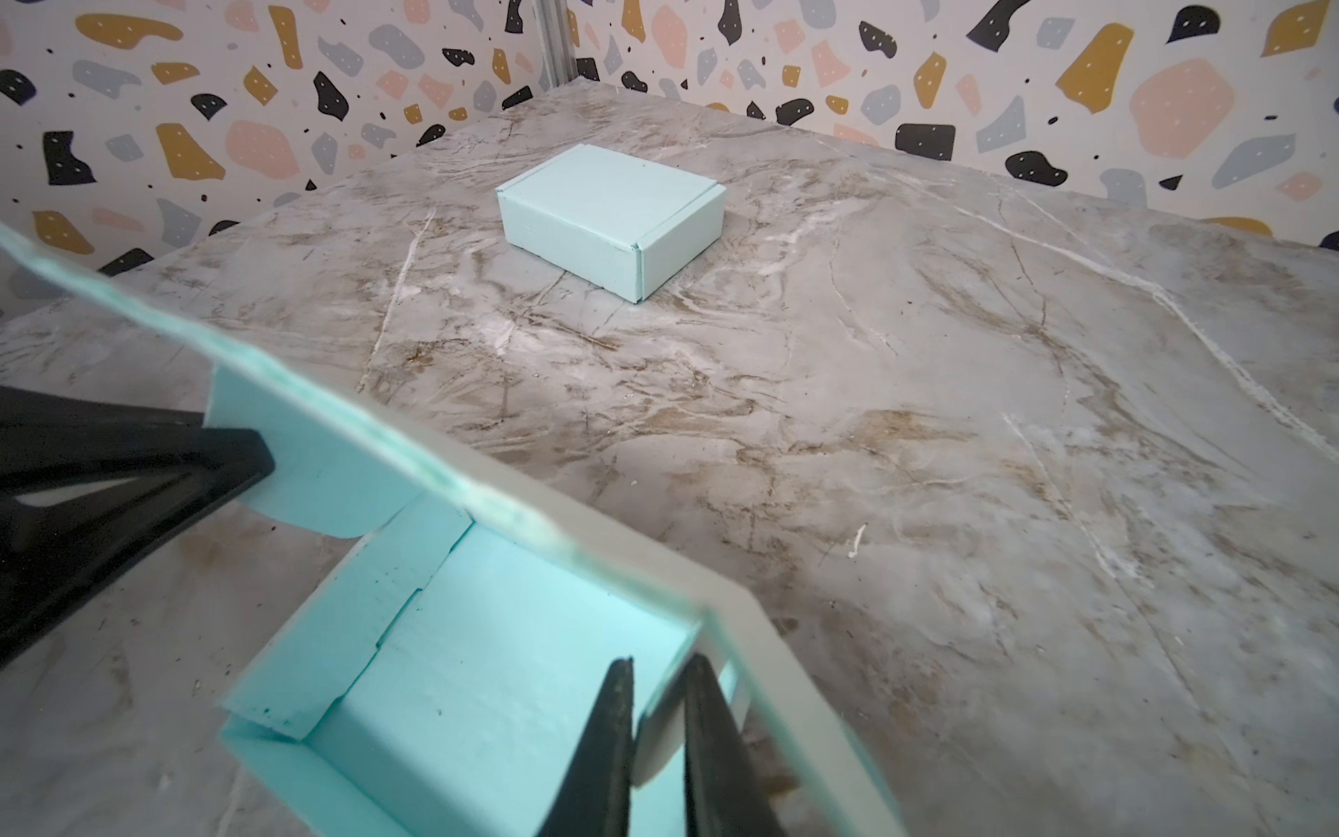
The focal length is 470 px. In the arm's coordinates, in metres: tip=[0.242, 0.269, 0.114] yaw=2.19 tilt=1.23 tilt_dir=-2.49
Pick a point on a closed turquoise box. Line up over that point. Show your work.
Closed turquoise box: pixel (607, 210)
Going straight down, the gripper lands at: (653, 682)
Gap right in the image ≈ -0.038 m
Gap up in the image ≈ 0.307 m
Image right, in the arm's axes = (cos(yaw), sin(yaw)) = (cos(2.19), sin(2.19)) = (-0.580, 0.814)
Image up, in the arm's axes = (-sin(yaw), cos(yaw)) = (-0.814, -0.580)
Move = gap right · image right + gap up · image up = -0.038 · (-0.580, 0.814) + 0.307 · (-0.814, -0.580) = (-0.228, -0.209) m
New position = tip + move = (0.242, 0.269) + (-0.228, -0.209) = (0.014, 0.060) m
Distance to move = √((-0.228)² + (-0.209)²) = 0.309 m
Already lined up (within 0.02 m)? 0.309 ≥ 0.02, so no
